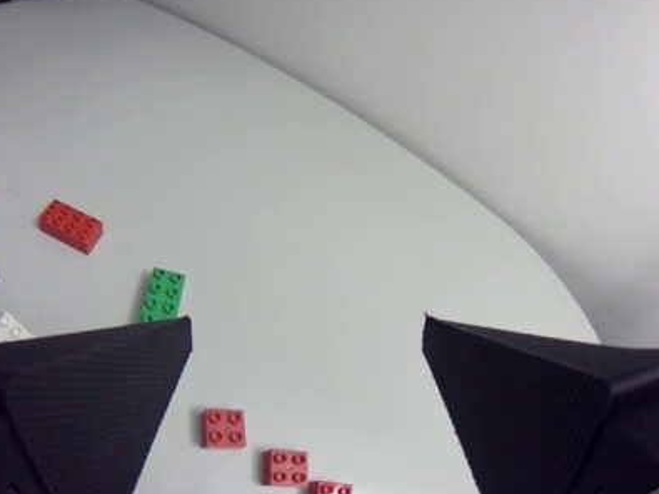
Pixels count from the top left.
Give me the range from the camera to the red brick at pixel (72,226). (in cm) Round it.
30 centimetres.
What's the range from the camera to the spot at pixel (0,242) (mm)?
270 millimetres.
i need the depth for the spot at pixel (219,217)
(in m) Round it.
0.42 metres.
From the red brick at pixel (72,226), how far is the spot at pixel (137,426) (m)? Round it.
0.31 metres.
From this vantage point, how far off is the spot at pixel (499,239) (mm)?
659 millimetres.
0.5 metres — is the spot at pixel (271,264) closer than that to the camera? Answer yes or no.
Yes.
